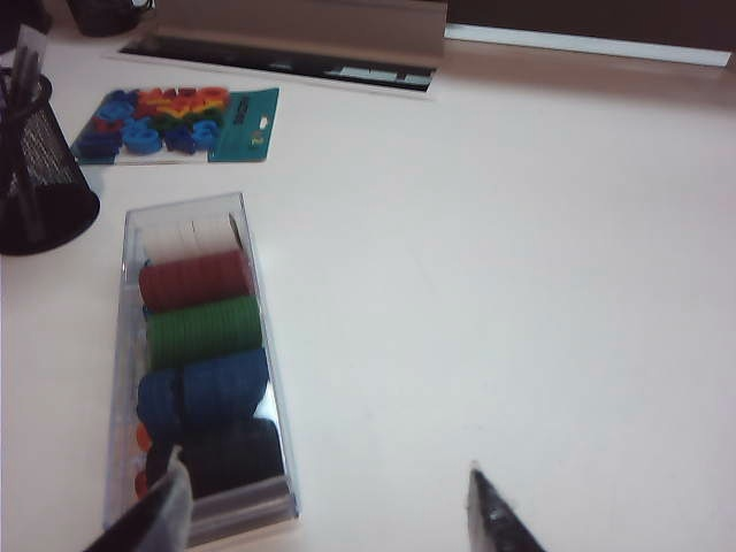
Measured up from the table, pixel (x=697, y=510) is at 0.0 inches.
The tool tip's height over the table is 6.4 inches.
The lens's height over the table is 10.1 inches.
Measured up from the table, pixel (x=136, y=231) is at 1.6 inches.
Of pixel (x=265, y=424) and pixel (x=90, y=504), pixel (x=90, y=504) is lower.
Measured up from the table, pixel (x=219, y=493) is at 1.4 inches.
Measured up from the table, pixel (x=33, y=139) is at 3.0 inches.
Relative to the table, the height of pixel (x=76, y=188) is 1.0 inches.
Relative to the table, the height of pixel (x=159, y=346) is 1.4 inches.
